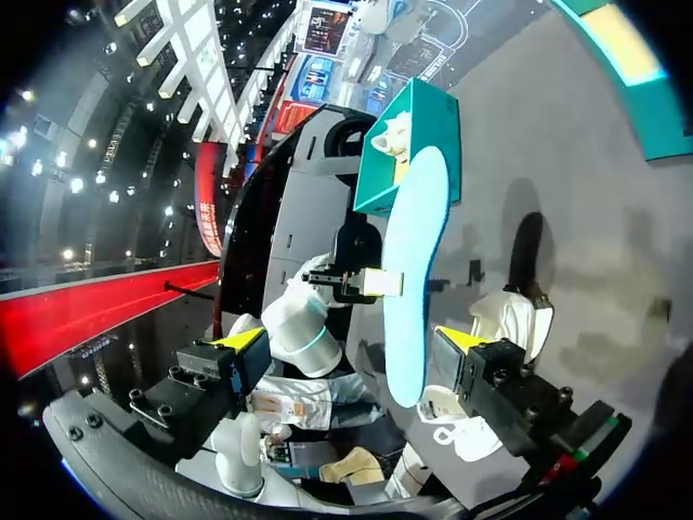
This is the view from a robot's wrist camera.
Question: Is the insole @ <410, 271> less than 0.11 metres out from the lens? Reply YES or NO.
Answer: NO

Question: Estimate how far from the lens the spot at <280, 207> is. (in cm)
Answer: approximately 253.8 centimetres

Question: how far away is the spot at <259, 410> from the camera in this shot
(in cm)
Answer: approximately 113.6 centimetres

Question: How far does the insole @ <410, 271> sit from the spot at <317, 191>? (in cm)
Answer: approximately 262.0 centimetres

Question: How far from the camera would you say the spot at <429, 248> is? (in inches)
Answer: approximately 7.1 inches

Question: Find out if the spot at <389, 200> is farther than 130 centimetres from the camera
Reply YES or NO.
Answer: NO

